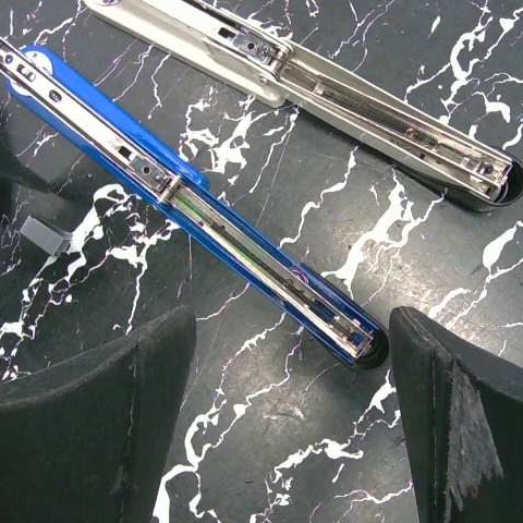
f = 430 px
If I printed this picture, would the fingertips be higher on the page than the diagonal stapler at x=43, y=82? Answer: no
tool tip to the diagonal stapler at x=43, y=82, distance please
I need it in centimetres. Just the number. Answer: 20.8
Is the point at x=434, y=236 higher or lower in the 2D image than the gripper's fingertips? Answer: higher
